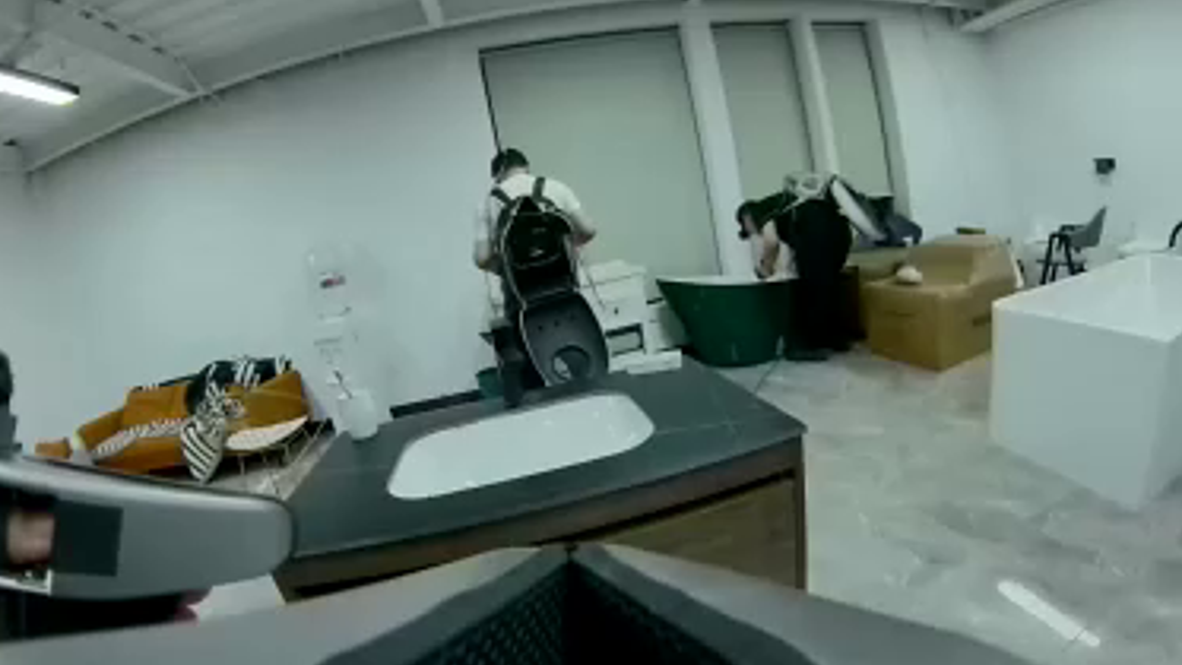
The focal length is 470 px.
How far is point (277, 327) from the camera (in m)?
3.166
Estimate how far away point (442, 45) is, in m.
3.131
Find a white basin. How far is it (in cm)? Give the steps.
Position in the image: (521, 451)
Endpoints: (394, 472), (647, 415)
Span in the image = √((647 − 394)² + (472 − 415)²) = 259 px
Actual span ≈ 45.2 cm
Depth = focal length × actual span ÷ span in the image = 470 × 45.2 ÷ 259 = 82.0 cm
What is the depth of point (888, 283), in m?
2.644
